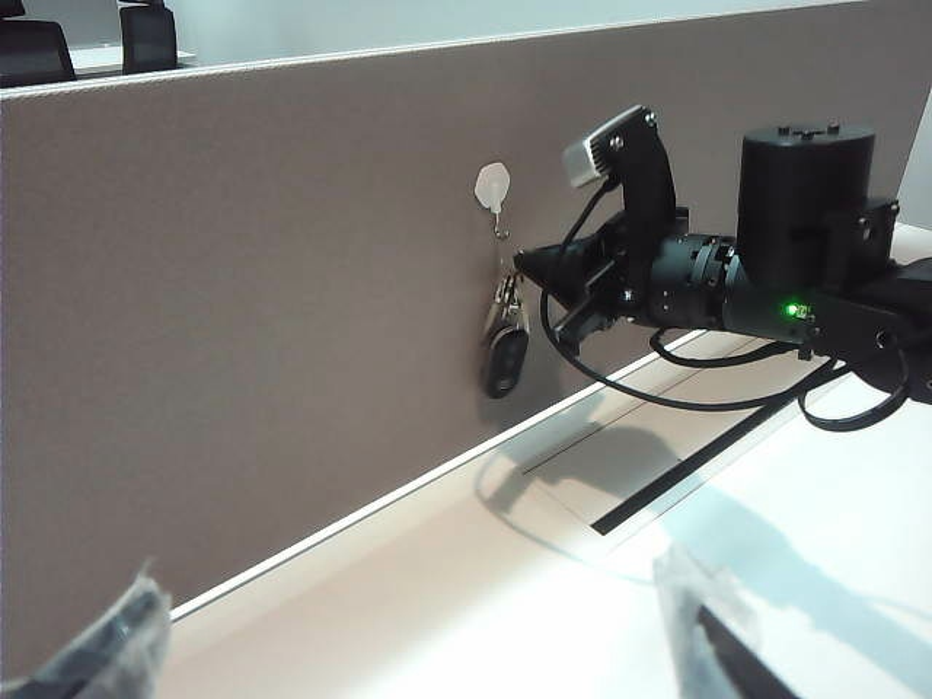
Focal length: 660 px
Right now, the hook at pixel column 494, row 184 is 0.401 m from the gripper tips.
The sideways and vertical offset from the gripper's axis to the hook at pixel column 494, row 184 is 0.017 m right and 0.043 m down.
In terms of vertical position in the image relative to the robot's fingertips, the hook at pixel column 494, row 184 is further up.
